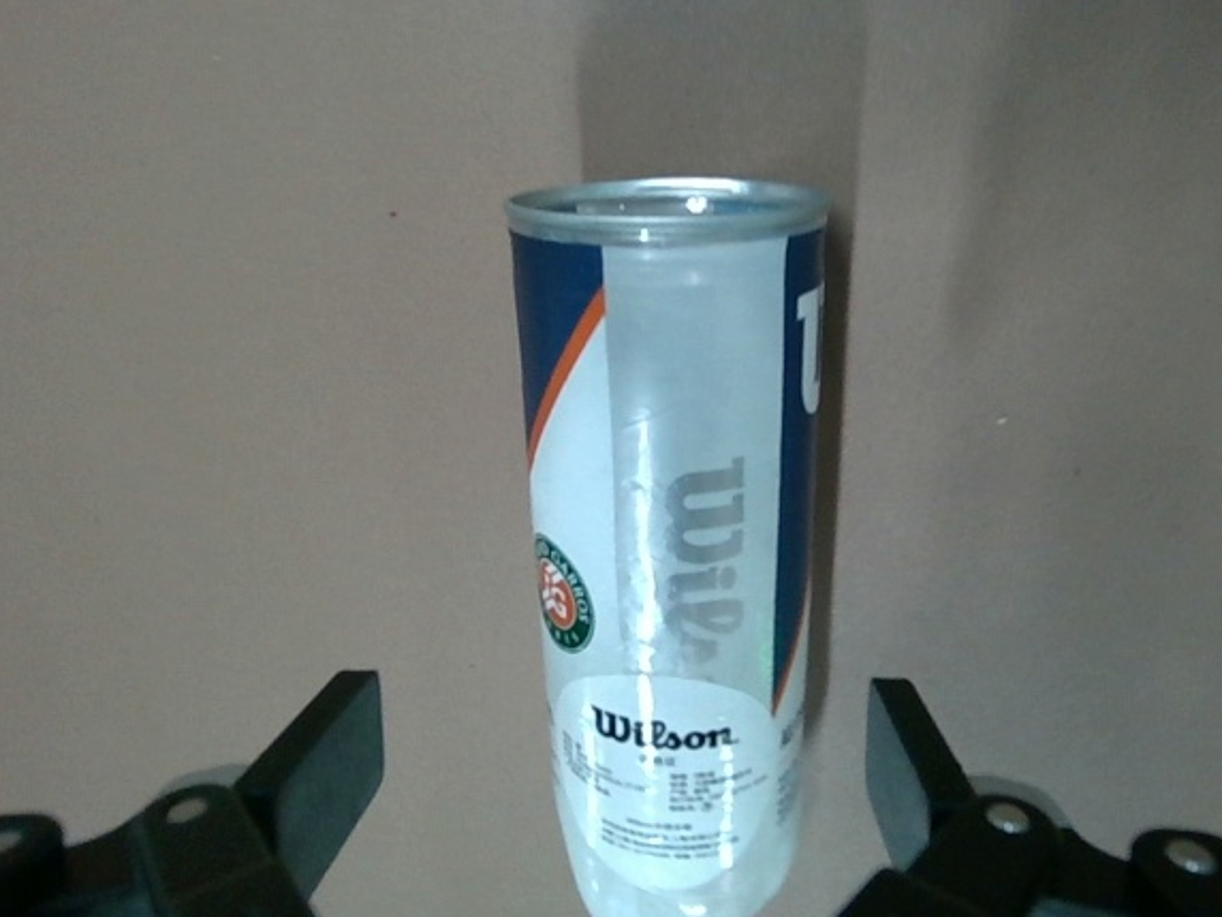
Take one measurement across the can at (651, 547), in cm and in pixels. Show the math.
Real size: about 6.7 cm
Opposite edges: (535, 547), (808, 547)
Apparent size = 808 - 535 = 273 px
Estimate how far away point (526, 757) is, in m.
0.317
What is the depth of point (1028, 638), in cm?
25.3
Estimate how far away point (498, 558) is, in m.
0.285
